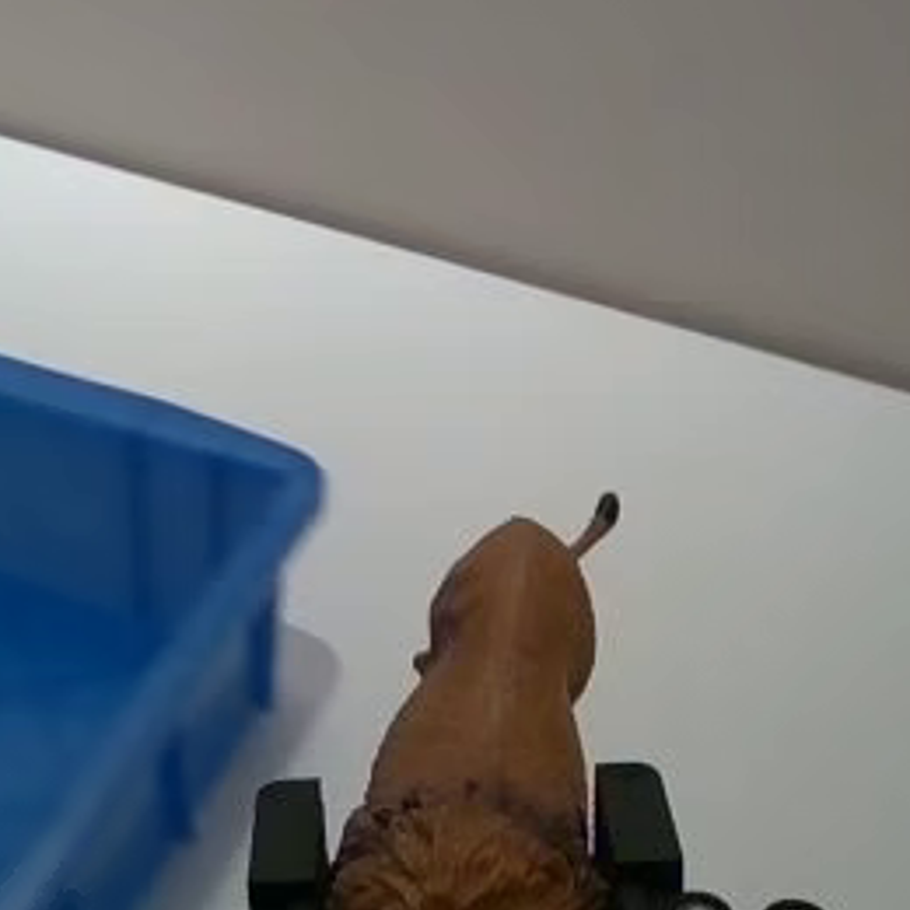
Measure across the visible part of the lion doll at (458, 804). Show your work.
Actual span ≈ 2.6 cm
Edges: (361, 801), (585, 808)
Apparent span = sqrt((585 - 361)^2 + (808 - 801)^2) = 224 px
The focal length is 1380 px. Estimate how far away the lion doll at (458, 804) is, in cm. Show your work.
Distance = focal length * actual span / apparent span = 1380 * 2.6 / 224 = 16.0 cm
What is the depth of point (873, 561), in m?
0.45
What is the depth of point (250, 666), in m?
0.36
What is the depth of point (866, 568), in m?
0.45
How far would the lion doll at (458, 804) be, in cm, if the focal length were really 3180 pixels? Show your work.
Distance = focal length * actual span / apparent span = 3180 * 2.6 / 224 = 36.9 cm
